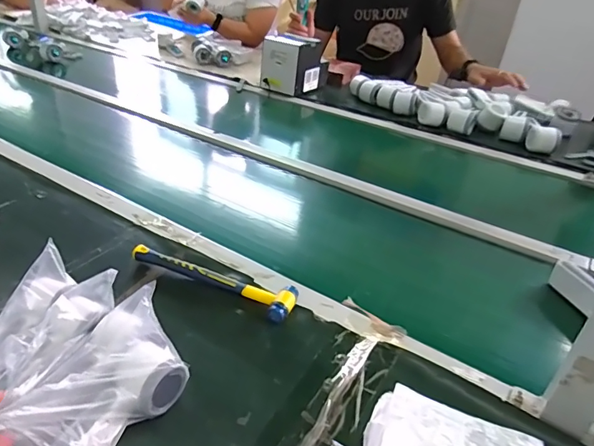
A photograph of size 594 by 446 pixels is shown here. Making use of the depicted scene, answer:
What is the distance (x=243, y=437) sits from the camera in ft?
1.49

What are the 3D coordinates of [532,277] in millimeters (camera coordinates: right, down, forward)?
(363, 85, 748)

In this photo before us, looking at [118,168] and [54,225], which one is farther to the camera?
[118,168]

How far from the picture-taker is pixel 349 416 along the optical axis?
47.6cm

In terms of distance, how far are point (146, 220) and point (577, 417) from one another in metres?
0.62

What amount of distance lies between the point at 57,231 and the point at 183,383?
0.38 metres

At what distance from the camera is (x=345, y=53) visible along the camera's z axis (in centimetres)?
173.4

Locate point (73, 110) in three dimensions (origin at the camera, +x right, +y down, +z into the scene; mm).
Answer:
(-910, -459, 1803)

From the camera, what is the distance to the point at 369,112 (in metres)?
1.31

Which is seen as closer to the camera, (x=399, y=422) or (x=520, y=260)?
(x=399, y=422)

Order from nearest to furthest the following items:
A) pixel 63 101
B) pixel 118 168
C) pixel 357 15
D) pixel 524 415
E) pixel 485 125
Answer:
pixel 524 415, pixel 485 125, pixel 357 15, pixel 63 101, pixel 118 168

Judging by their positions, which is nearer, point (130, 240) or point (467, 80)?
point (130, 240)

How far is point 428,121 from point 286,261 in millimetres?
672

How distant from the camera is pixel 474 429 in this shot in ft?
1.38

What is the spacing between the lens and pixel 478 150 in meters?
1.13

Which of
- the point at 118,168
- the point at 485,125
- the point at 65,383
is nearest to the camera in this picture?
the point at 65,383

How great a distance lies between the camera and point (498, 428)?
1.393 feet

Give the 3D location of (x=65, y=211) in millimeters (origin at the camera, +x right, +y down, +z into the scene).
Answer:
(-396, -20, 755)

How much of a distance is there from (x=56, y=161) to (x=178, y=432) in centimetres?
173.3

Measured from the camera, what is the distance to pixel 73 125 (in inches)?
72.07

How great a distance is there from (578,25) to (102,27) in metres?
1.87

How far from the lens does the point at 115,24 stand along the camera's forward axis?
73.01 inches

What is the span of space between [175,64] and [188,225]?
1.03 meters
